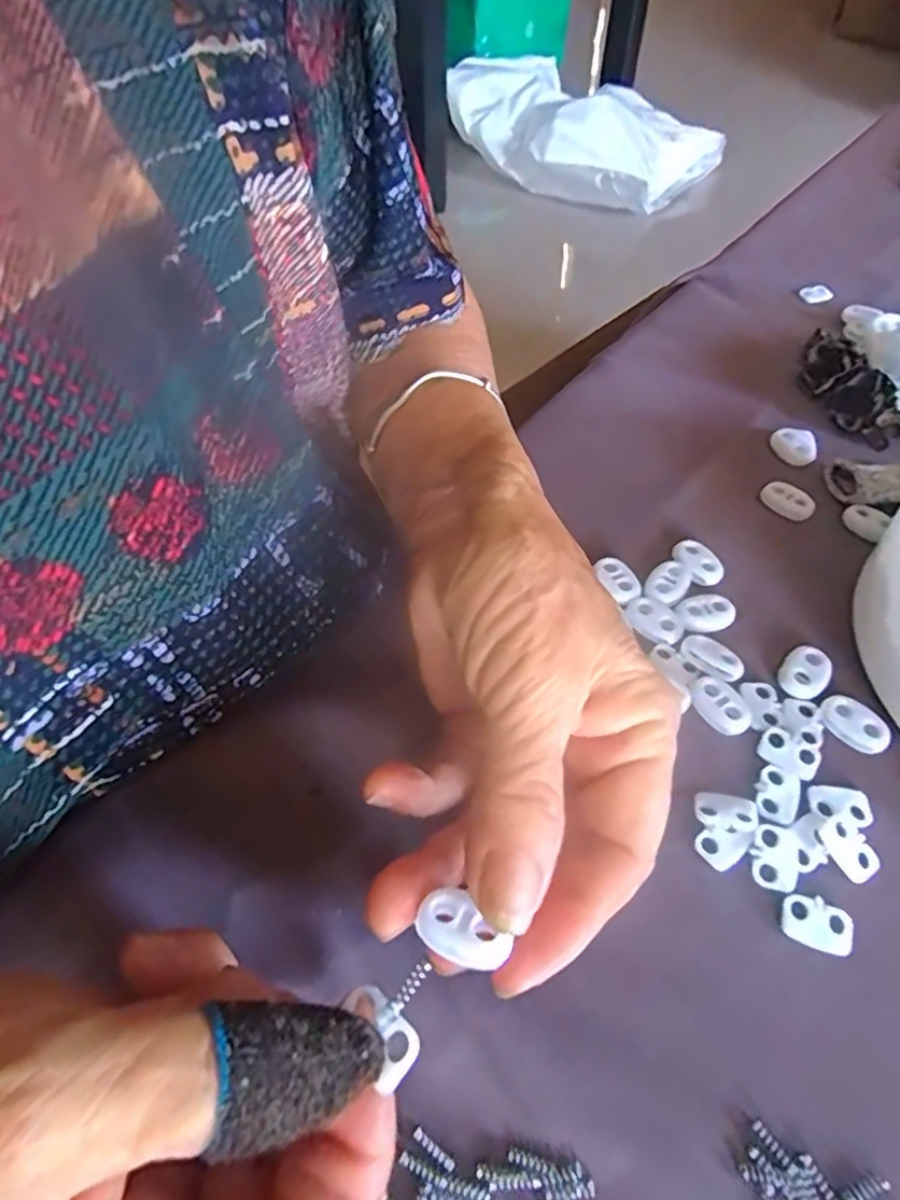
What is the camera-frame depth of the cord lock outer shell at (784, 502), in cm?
29.0
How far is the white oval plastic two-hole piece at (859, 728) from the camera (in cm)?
22.4
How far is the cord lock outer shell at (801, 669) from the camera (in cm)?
23.6
